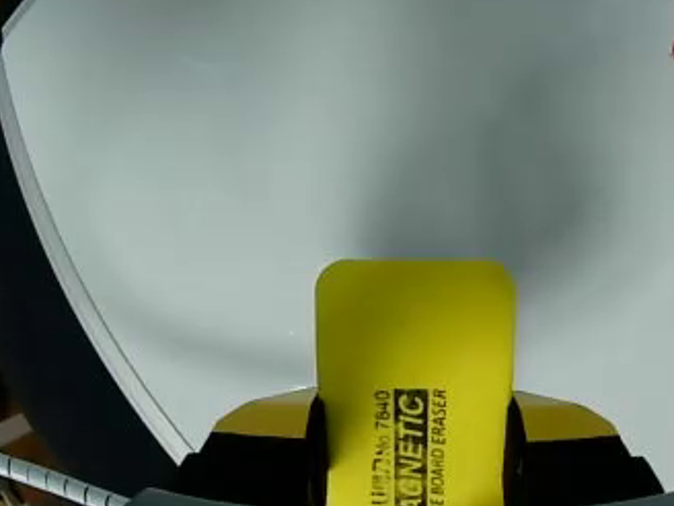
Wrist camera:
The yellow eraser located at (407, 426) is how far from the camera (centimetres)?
roughly 9.7 centimetres
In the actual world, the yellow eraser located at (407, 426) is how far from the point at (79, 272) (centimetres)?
roughly 20.4 centimetres
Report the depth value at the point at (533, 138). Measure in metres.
roughly 0.165 metres
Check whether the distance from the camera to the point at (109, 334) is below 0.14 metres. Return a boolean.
false
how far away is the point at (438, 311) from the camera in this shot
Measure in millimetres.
roughly 97 millimetres
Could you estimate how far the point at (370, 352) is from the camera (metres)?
roughly 0.100 metres
